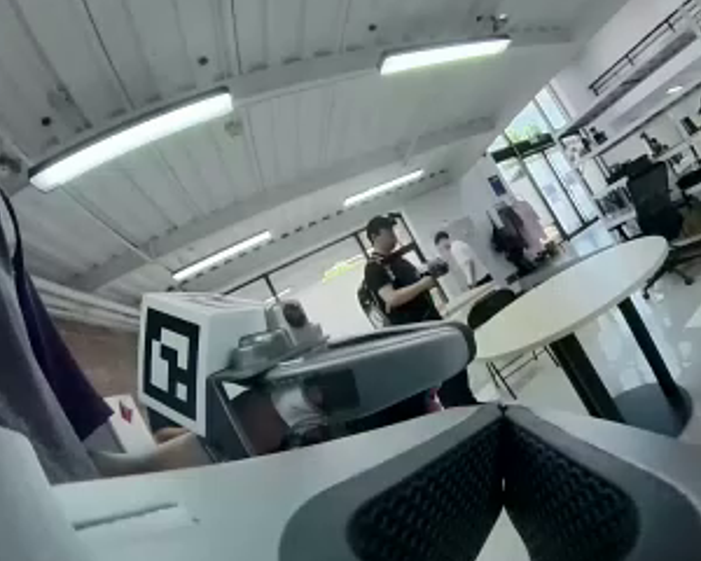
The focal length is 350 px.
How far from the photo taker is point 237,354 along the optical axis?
212 mm

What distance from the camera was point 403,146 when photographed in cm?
439.1

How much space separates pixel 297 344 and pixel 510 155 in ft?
17.40

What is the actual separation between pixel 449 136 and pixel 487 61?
1.35m

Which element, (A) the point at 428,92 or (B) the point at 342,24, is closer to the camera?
(B) the point at 342,24

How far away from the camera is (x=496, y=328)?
150.5 centimetres

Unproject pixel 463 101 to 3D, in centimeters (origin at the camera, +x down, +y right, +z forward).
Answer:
(-217.3, 124.3, 380.9)

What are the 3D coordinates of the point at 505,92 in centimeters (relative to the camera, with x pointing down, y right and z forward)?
(-246.0, 185.6, 386.6)

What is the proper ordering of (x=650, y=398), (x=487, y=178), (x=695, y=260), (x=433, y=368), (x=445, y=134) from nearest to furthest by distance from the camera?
(x=433, y=368), (x=650, y=398), (x=695, y=260), (x=445, y=134), (x=487, y=178)

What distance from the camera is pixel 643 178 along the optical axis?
2213 millimetres

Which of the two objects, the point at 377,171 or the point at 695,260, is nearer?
the point at 695,260

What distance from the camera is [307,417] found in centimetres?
19.8

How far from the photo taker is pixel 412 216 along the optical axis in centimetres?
531.8

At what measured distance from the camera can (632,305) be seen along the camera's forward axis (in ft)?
3.95

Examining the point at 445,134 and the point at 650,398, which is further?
the point at 445,134

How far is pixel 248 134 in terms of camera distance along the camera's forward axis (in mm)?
3037

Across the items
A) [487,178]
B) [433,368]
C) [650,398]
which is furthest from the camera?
[487,178]

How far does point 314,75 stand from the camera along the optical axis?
2.37 meters

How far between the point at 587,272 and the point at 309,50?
2310mm

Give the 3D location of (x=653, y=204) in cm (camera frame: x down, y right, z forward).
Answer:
(-59.5, 246.5, 215.2)

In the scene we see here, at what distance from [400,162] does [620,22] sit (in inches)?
215.13

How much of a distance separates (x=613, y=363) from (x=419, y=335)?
7.782ft

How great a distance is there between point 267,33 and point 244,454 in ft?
8.14
